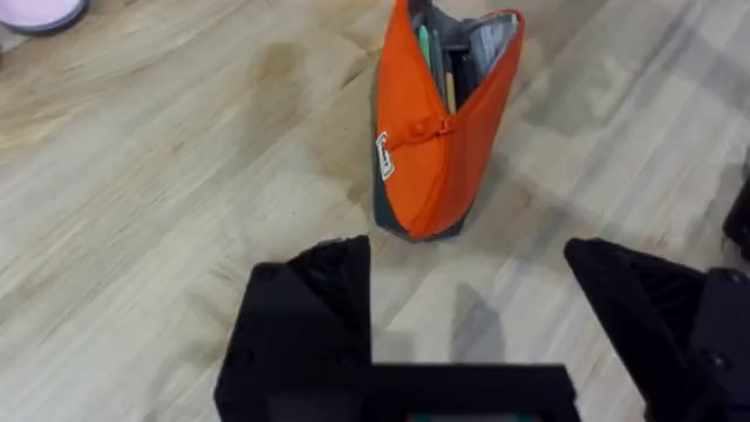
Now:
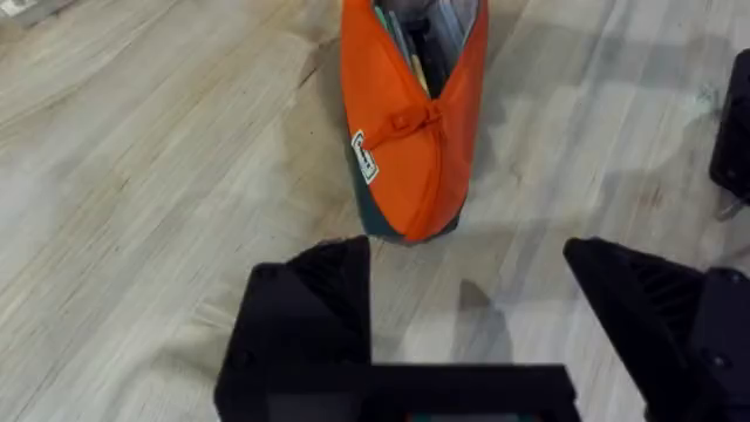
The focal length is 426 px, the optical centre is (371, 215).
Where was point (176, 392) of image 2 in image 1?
[190, 326]
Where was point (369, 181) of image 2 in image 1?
[385, 177]
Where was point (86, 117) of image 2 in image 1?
[158, 86]
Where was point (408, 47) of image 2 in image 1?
[444, 65]
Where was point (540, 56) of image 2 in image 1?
[573, 90]
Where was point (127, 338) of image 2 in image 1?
[158, 274]
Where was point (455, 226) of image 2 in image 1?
[458, 231]
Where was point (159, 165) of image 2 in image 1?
[211, 136]
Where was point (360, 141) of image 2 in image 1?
[383, 141]
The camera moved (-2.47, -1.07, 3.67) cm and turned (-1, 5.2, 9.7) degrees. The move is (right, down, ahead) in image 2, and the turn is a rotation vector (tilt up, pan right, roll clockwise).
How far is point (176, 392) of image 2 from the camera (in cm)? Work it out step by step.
In image 1: (190, 326)
Lens distortion: small
With the camera's turn undone = (190, 326) rotated by (1, -5.2, -9.7) degrees = (166, 356)
Parallax in y = 356 - 392 = -36 px
Pixels from centre = 356 - 215 = 141 px
Depth = (focal length * move down - pixels from centre * move ahead) / parallax = (426 * (-1.07) - 141 * 3.67) / (-36) = (-455.82 - 517.47) / (-36) = -973.29 / (-36) = 27.0 cm
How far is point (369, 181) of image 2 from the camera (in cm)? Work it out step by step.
In image 1: (385, 177)
Lens distortion: small
With the camera's turn undone = (385, 177) rotated by (1, -5.2, -9.7) degrees = (339, 171)
Parallax in x = 339 - 369 = -30 px
Pixels from centre = 339 - 371 = -32 px
Depth = (focal length * move right - pixels from centre * move ahead) / parallax = (426 * (-2.47) - (-32) * 3.67) / (-30) = (-1052.22 - (-117.44)) / (-30) = -934.78 / (-30) = 31.2 cm
